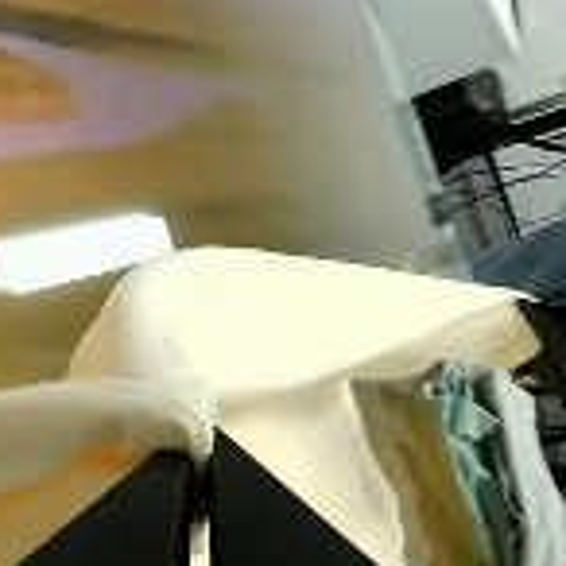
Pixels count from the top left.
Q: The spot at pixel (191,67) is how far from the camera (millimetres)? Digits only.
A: 701
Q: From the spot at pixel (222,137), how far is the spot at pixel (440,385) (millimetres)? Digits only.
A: 367
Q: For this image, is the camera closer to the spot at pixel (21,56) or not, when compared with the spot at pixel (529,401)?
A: yes
